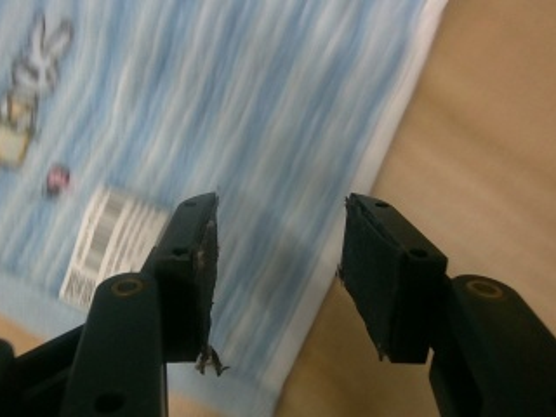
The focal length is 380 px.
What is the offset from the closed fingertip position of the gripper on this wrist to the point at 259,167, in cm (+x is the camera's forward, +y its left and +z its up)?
(2.6, 0.6, 2.1)

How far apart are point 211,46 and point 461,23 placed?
100 millimetres

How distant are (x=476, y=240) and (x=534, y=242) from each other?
0.021 metres

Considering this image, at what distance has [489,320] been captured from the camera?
6.4 centimetres

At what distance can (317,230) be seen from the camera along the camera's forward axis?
13.8 centimetres

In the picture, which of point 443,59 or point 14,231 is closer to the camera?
point 14,231

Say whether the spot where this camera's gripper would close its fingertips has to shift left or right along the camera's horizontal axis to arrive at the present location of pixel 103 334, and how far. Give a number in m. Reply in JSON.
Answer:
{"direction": "left", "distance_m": 0.025}

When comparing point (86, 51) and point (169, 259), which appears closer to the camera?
point (169, 259)

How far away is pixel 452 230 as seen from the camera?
0.471ft

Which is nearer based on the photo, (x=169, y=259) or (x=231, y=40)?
(x=169, y=259)

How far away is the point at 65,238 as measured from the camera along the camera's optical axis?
128 mm

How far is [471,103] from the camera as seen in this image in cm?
15.2

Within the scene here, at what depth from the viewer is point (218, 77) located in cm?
14.1

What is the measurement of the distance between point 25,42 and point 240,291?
0.125 metres

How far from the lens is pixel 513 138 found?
15.1 centimetres

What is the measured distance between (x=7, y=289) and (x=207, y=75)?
0.346ft

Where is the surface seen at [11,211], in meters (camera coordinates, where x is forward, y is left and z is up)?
(0.127, 0.096, -0.001)

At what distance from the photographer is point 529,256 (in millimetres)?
145

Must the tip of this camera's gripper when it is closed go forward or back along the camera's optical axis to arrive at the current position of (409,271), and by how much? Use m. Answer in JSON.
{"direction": "back", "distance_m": 0.038}

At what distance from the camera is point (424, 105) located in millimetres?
149

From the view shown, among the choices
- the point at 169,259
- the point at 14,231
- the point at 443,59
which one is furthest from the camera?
the point at 443,59

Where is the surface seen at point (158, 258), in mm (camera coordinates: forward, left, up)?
(72, 23, -10)

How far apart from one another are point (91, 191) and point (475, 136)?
145mm

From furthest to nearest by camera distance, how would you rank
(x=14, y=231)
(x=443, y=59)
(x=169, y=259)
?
(x=443, y=59), (x=14, y=231), (x=169, y=259)

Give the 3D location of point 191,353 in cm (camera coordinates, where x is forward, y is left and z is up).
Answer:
(7.5, 1.8, -2.9)

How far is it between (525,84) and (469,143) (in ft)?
0.112

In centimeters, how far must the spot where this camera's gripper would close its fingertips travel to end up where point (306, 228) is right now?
2.7
